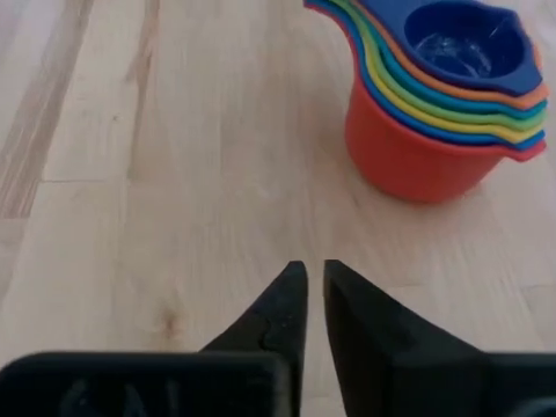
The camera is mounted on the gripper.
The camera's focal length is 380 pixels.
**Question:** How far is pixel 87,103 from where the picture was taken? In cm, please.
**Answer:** 22.1 cm

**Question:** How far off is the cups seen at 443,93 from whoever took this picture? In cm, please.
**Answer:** 14.5 cm

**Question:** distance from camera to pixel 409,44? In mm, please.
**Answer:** 163 mm

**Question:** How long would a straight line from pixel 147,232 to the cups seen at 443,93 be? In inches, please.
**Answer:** 5.6 in

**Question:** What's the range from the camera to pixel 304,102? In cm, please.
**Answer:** 22.9 cm

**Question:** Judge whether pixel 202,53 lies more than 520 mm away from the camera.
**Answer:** No

